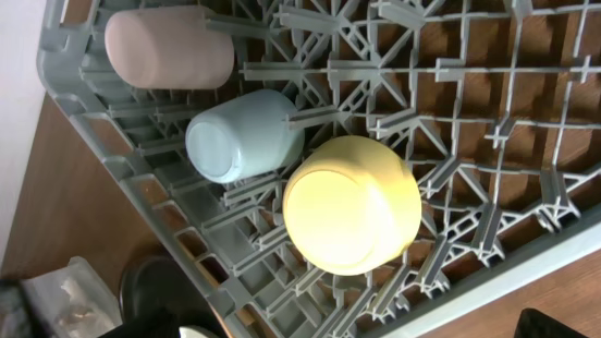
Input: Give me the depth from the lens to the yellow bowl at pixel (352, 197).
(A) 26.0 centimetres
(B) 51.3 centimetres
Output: A
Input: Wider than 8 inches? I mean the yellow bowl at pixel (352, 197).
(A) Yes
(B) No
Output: B
